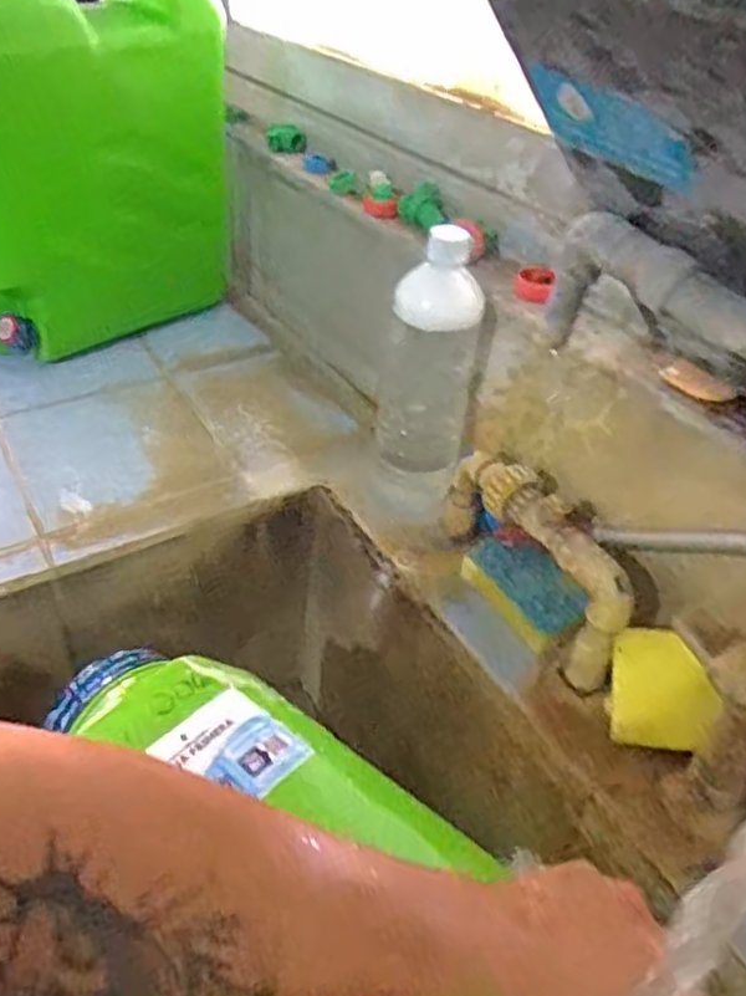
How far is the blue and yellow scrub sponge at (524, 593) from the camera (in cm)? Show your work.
Endpoints: (478, 537), (567, 632)
Actual span ≈ 10.7 cm
Apparent span = √((567 - 478)² + (632 - 537)²) = 130 px
Focal length ≈ 810 px
Depth = focal length · actual span / apparent span = 810 · 10.7 / 130 = 66.7 cm
